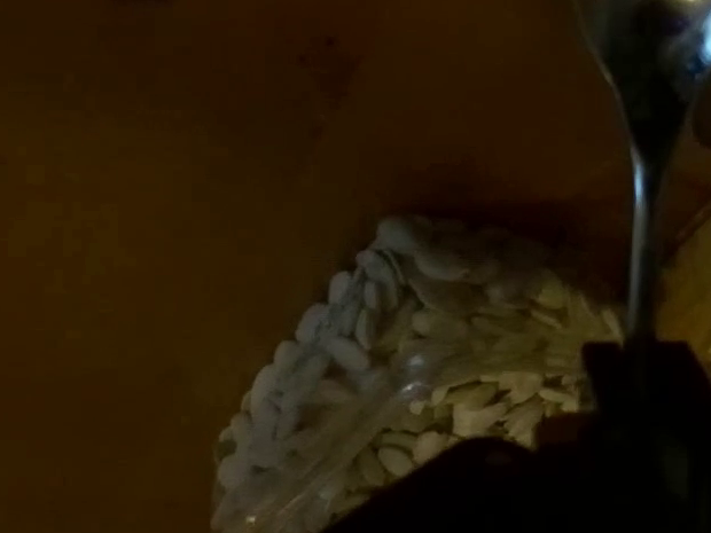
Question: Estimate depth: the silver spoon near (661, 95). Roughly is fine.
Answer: About 14 cm from the camera.

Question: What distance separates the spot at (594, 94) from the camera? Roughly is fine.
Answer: Roughly 24 cm from the viewpoint.

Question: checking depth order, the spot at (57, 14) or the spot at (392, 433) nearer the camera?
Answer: The nearer one is the spot at (57, 14).

